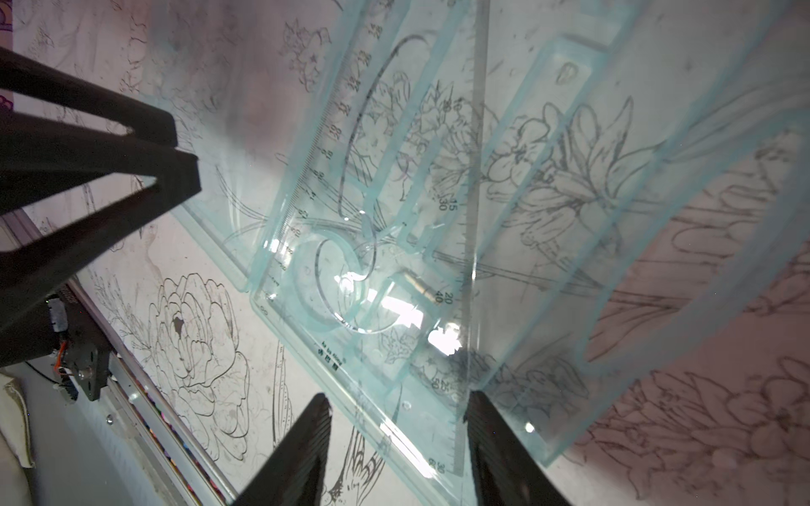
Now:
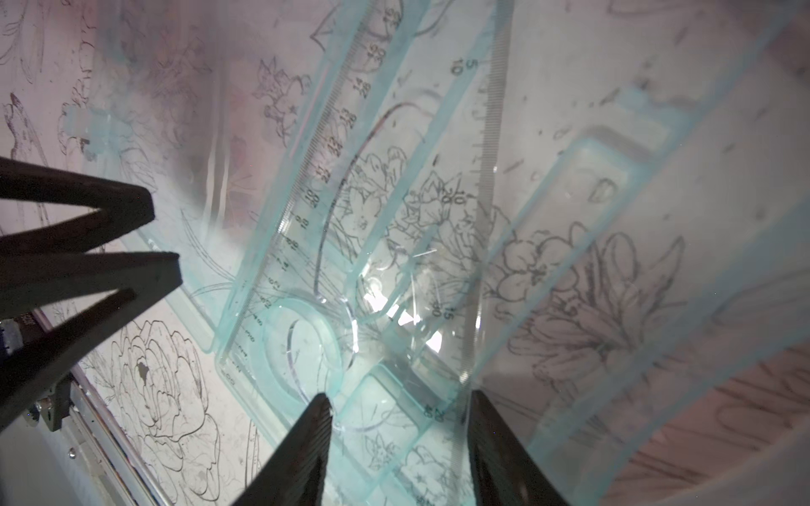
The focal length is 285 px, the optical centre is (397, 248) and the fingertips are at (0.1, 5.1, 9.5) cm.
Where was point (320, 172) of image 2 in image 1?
[342, 108]
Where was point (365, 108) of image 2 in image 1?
[378, 47]
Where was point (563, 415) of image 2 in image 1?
[549, 273]
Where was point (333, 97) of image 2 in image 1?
[352, 43]
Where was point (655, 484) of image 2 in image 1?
[629, 315]
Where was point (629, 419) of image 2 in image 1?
[604, 263]
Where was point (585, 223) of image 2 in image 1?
[555, 102]
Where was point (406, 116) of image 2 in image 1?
[411, 46]
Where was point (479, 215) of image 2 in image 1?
[473, 116]
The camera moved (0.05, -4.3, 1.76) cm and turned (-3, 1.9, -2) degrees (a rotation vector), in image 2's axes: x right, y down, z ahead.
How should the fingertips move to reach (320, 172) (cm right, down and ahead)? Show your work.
Match in image 1: (342, 108)
Lens distortion: small, but non-square pixels can throw off triangulation
Depth by eye ≈ 11.6 cm
Right of the camera ≈ -3.1 cm
Down from the camera ≈ -2.9 cm
Offset = (right, down, depth) - fingertips = (-3.1, -2.9, 11.6) - (0.1, 5.1, 9.5) = (-3.2, -8.0, 2.1) cm
Would the fingertips close on that exact spot? no
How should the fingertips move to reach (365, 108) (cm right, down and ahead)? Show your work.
Match in image 1: (378, 47)
Lens distortion: small, but non-square pixels can throw off triangulation
Depth by eye ≈ 10.4 cm
Right of the camera ≈ -1.2 cm
Down from the camera ≈ -4.7 cm
Offset = (right, down, depth) - fingertips = (-1.2, -4.7, 10.4) - (0.1, 5.1, 9.5) = (-1.3, -9.8, 0.9) cm
Would the fingertips close on that exact spot? no
